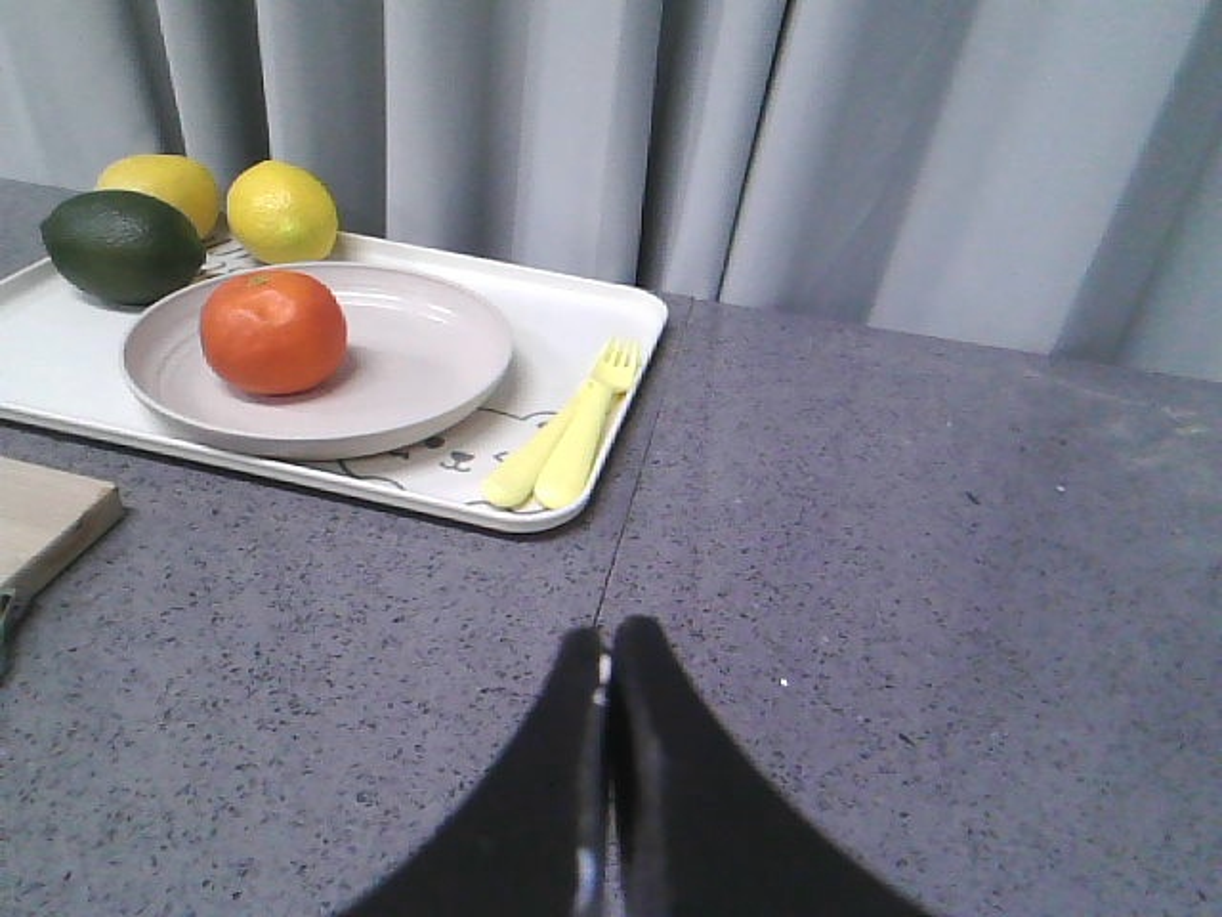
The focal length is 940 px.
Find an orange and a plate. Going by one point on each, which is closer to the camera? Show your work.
Orange: pixel (273, 329), depth ≈ 46.1 cm
Plate: pixel (430, 348), depth ≈ 55.7 cm
Depths: 46.1 < 55.7
Closer: orange
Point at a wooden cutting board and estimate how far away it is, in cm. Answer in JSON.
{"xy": [52, 511], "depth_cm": 38.7}
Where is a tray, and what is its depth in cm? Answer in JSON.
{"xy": [62, 367], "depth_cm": 50.6}
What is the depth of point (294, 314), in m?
0.466
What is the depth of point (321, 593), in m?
0.383
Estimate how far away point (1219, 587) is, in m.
0.442
